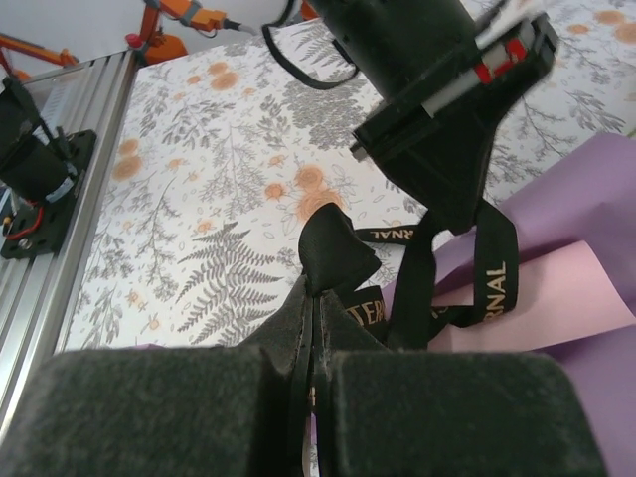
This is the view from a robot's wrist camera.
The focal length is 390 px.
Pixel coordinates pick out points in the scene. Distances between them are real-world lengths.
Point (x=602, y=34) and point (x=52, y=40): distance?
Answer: 80.2 centimeters
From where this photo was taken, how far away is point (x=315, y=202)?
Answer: 39.1 centimeters
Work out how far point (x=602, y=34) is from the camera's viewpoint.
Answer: 44.2 centimeters
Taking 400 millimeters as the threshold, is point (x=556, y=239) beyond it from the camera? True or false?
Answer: False
